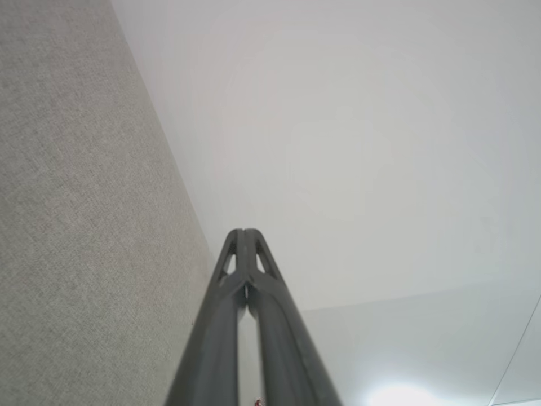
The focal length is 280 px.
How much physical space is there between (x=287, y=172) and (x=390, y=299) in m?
0.492

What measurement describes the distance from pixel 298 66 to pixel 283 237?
398 mm

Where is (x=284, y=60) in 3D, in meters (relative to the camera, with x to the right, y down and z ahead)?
(0.025, -0.253, 0.484)

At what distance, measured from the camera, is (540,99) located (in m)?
0.492

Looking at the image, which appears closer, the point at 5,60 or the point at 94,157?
the point at 5,60

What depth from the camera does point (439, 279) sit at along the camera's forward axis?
75.7 centimetres

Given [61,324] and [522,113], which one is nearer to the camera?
[61,324]

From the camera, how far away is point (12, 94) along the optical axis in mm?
148

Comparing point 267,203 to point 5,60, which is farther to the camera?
point 267,203

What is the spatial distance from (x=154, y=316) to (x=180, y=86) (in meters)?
0.417

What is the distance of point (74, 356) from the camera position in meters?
0.166

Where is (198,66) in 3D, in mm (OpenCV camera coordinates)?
(-130, -249, 487)

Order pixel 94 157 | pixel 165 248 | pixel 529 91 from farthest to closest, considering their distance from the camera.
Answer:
pixel 529 91
pixel 165 248
pixel 94 157

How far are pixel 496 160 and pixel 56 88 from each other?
2.327 ft

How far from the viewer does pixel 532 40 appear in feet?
1.445

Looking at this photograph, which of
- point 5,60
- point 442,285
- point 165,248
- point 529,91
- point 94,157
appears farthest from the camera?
point 442,285

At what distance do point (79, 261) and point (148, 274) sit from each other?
0.082 meters

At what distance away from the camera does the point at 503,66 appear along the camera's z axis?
0.467 m

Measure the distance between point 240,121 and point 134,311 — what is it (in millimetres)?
413

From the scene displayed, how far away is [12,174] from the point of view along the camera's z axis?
142 millimetres

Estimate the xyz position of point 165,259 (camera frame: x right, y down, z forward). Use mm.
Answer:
(-112, 60, 289)

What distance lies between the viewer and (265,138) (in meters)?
0.568

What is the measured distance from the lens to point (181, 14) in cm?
44.0
